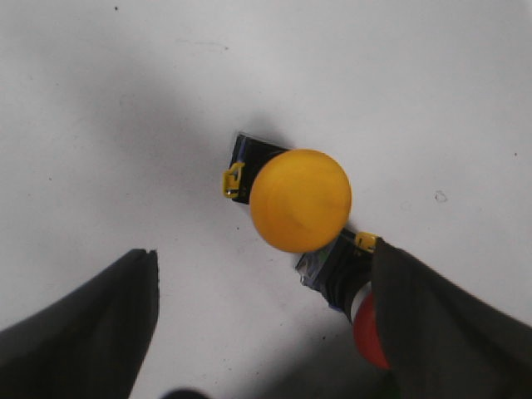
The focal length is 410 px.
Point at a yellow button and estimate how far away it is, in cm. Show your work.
Position in the image: (300, 199)
Edge pixels: (249, 201), (351, 201)
Size in the image = 351 - 249 = 102 px
Physical size: about 3.8 cm
Distance from the camera = focal length * physical size / size in the image = 410 * 3.8 / 102 = 15.3 cm
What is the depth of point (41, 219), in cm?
19.7
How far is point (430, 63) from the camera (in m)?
0.230
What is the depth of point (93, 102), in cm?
19.2
